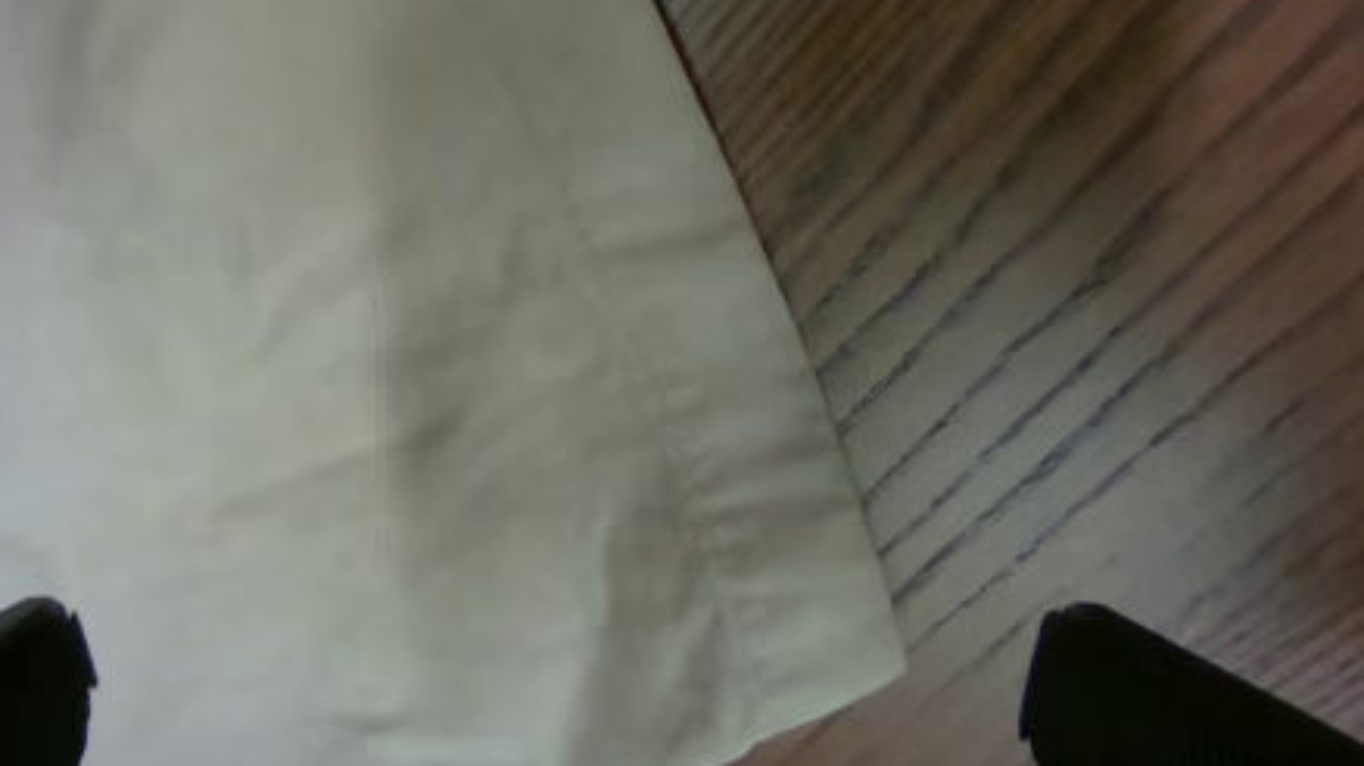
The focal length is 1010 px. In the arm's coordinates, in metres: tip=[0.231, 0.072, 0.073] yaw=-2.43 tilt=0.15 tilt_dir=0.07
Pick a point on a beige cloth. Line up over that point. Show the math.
Beige cloth: pixel (175, 284)
Where the gripper would land: (619, 333)
Gap right in the picture ≈ -0.080 m
Gap up in the picture ≈ 0.004 m
Picture right, in the arm's axes = (cos(yaw), sin(yaw)) = (cos(-2.43), sin(-2.43)) = (-0.757, -0.653)
Picture up, in the arm's axes = (-sin(yaw), cos(yaw)) = (0.653, -0.757)
Move = gap right · picture right + gap up · picture up = -0.080 · (-0.757, -0.653) + 0.004 · (0.653, -0.757) = (0.063, 0.049) m
New position = tip + move = (0.231, 0.072) + (0.063, 0.049) = (0.294, 0.121) m
Length of the move = √(0.063² + 0.049²) = 0.080 m
Lined up before moving (within 0.02 m)? 0.080 ≥ 0.02, so no
